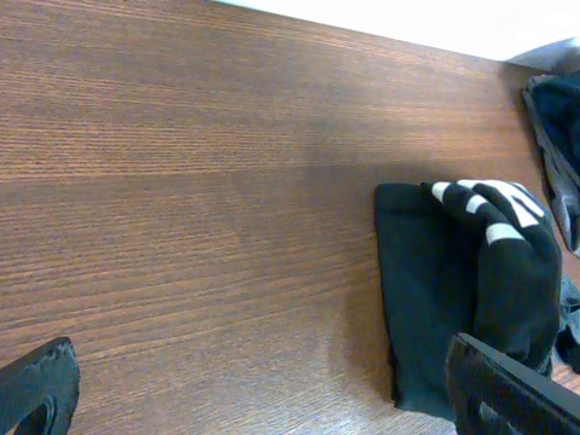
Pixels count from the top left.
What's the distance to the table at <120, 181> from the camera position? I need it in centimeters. 23.4
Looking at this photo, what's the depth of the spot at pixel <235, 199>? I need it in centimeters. 27.5
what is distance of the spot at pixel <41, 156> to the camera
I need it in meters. 0.213
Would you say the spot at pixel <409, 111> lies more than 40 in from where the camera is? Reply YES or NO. NO
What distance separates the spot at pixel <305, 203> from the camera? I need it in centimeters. 30.9
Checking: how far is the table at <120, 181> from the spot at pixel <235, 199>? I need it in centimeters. 7.8
